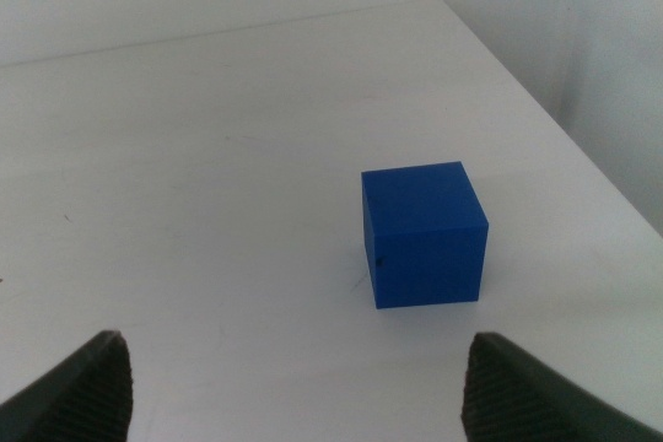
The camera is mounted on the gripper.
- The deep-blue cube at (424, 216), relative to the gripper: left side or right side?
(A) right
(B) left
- (A)
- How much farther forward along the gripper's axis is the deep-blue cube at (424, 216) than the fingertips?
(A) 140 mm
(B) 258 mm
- (A)
